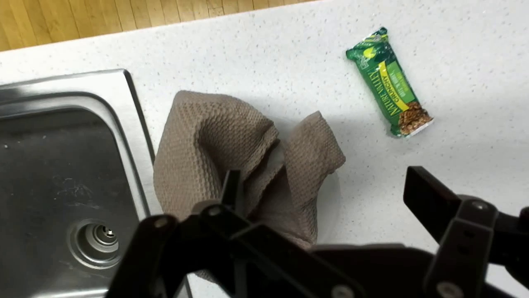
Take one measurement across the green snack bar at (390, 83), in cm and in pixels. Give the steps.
Actual size ≈ 13.1 cm
Opposite edges: (364, 39), (418, 131)
Size in the image = √((418 - 364)² + (131 - 39)²) = 107 px
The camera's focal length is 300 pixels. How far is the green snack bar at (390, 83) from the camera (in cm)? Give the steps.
Depth = focal length · actual size / size in the image = 300 · 13.1 / 107 = 36.7 cm
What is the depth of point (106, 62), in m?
0.39
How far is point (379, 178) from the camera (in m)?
0.42
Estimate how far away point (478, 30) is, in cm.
36.3
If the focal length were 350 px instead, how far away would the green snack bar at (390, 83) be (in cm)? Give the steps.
Depth = focal length · actual size / size in the image = 350 · 13.1 / 107 = 42.9 cm
